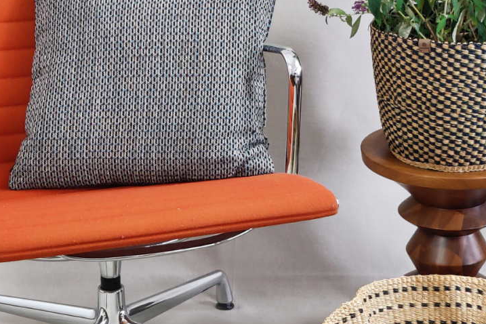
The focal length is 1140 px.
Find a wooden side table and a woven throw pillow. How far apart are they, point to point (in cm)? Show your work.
Wooden side table: at (450, 205), depth ≈ 212.6 cm
Woven throw pillow: at (148, 80), depth ≈ 212.2 cm
Gap across the image ≈ 60.7 cm
Depth gap = 212.6 − 212.2 = 0.4 cm
Straight-line distance = √(gap across the image² + depth gap²) = √(60.7² + 0.4²) = 60.7 cm
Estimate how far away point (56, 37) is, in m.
2.152
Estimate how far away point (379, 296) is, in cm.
209.4
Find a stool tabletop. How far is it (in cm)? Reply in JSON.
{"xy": [449, 179], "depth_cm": 205.2}
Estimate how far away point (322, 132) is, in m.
2.598
